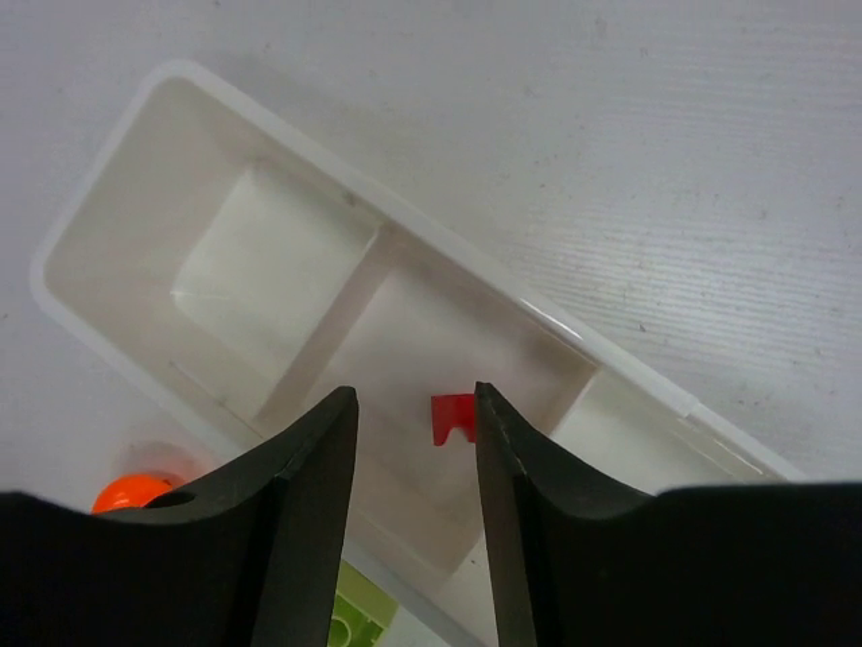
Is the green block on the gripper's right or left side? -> left
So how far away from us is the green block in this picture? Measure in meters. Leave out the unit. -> 0.198
